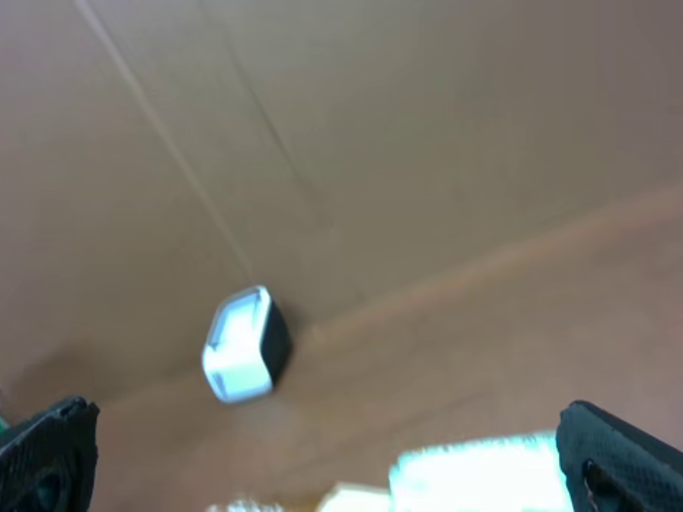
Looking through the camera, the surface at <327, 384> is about 52 centimeters away.
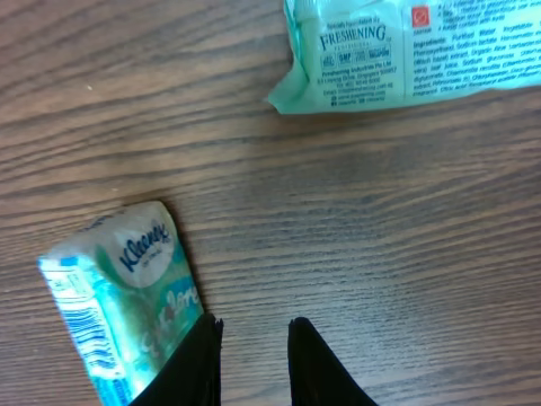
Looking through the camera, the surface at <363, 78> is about 11 centimeters away.
